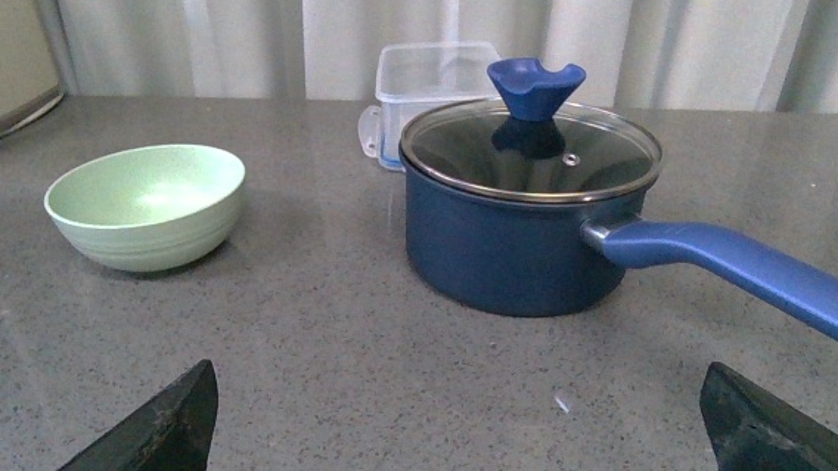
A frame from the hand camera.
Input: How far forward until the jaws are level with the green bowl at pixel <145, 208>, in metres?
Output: About 0.349 m
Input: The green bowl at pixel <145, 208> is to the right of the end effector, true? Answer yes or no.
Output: No
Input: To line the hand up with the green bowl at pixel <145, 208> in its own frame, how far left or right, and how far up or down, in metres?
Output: Left 0.216 m and down 0.143 m
